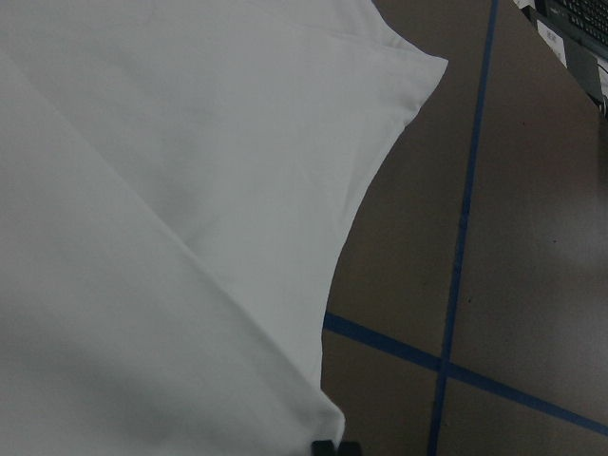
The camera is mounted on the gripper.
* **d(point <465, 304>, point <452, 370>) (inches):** 2.1
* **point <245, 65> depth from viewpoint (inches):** 9.8
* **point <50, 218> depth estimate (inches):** 6.5
